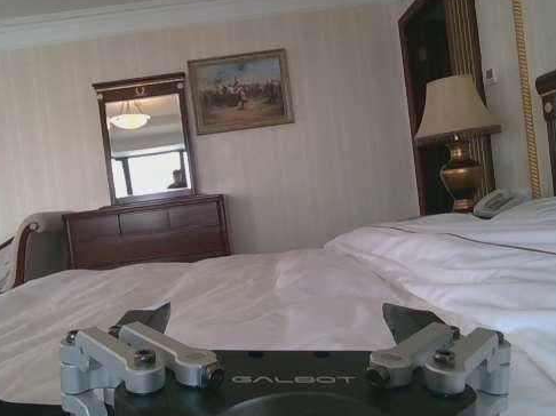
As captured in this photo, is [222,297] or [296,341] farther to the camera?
[222,297]

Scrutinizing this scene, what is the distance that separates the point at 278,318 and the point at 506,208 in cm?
155.3

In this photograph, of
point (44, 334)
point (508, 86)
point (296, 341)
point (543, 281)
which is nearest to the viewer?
point (543, 281)

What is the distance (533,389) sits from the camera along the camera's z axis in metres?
0.449

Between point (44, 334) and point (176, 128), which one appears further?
point (176, 128)

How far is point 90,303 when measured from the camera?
1.015 metres

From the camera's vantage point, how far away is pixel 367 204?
11.696 ft

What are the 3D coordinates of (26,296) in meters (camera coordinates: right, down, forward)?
(-0.736, 0.261, 1.275)

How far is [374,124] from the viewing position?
3.557 m

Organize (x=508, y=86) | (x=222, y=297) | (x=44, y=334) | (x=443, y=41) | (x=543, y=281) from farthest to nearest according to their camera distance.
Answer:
(x=443, y=41) > (x=508, y=86) > (x=222, y=297) > (x=44, y=334) > (x=543, y=281)

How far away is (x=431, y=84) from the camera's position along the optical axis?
2.355 meters

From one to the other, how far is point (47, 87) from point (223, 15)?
1480 mm

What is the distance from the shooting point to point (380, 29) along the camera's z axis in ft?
11.618

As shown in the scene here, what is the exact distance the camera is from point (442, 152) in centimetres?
338.0

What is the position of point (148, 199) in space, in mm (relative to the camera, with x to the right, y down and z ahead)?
(-1002, -66, 3424)

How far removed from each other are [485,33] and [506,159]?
0.659 meters

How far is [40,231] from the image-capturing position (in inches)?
108.98

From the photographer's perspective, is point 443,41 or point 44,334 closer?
point 44,334

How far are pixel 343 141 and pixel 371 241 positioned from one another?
2.359m

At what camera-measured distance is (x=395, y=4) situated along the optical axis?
138.22 inches

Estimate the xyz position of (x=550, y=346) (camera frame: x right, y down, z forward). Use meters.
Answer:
(0.278, 0.142, 0.467)

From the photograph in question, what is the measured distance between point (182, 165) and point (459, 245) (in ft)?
9.368

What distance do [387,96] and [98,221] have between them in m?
2.356
